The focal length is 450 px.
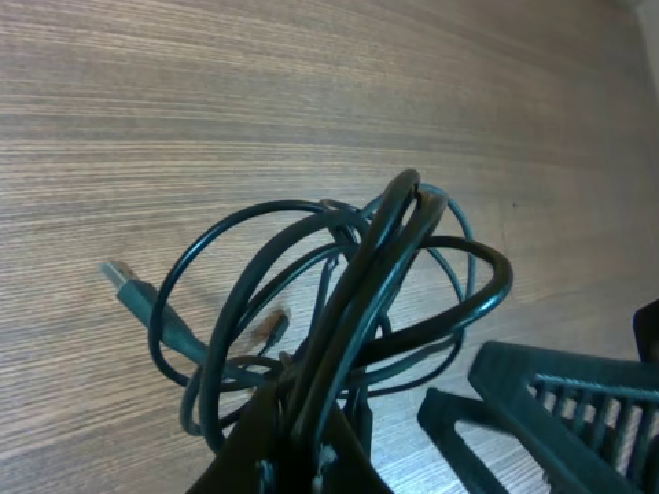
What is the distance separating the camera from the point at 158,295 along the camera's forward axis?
239 mm

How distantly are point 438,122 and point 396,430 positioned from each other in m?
0.26

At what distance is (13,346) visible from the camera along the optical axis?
7.89 inches

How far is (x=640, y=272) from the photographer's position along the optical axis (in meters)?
0.59

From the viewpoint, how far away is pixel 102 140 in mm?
239

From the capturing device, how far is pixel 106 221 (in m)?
0.23

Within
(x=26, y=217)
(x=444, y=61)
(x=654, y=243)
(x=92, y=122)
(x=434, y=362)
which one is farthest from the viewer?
(x=654, y=243)

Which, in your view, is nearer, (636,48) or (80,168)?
(80,168)

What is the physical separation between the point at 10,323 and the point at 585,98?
0.65 meters

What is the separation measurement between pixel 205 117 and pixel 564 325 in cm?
40.8

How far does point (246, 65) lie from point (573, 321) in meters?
0.41

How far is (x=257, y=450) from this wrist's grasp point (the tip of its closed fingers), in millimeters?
32

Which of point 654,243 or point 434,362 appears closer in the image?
point 434,362

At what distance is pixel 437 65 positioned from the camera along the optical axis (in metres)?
0.42

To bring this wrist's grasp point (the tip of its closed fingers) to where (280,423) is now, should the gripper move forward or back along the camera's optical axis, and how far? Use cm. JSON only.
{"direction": "back", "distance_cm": 1.7}

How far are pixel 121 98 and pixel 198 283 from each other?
117mm

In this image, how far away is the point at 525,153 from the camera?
1.582 feet

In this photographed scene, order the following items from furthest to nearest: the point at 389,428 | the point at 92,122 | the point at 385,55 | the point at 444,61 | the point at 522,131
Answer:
the point at 522,131, the point at 444,61, the point at 385,55, the point at 389,428, the point at 92,122

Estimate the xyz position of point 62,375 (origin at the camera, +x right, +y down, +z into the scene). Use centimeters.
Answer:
(-13.3, 6.4, 21.1)

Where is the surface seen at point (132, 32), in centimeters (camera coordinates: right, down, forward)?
(-11.9, -13.0, 25.9)

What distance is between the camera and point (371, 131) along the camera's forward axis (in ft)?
1.18

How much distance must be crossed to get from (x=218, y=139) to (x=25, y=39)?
4.55 inches

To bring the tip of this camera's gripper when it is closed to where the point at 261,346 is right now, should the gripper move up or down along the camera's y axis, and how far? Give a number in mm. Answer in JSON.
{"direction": "down", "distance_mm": 28}

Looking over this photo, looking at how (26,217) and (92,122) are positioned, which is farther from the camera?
(92,122)

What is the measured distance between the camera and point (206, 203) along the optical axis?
269 millimetres

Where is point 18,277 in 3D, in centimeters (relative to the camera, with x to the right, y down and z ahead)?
(-15.3, 1.5, 20.6)

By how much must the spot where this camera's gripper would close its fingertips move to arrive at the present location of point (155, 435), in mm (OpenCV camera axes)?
(-85, 68, 137)
